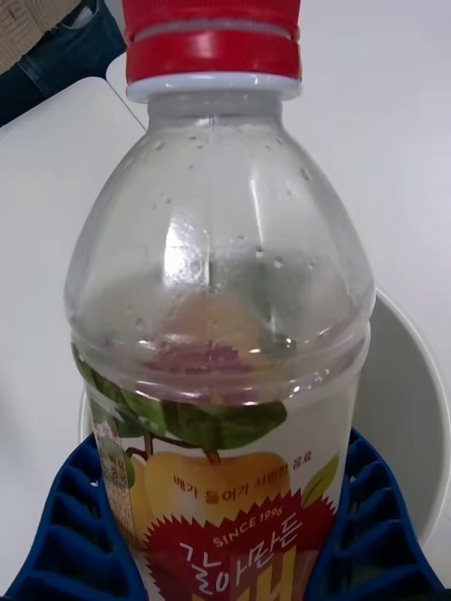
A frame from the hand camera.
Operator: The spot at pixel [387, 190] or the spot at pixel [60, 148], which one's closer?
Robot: spot at pixel [387, 190]
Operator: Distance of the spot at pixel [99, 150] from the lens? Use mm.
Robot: 562
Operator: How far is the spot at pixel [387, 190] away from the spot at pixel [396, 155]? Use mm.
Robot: 55
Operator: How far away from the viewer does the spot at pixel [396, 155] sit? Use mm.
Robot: 485
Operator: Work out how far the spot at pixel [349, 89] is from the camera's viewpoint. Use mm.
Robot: 528
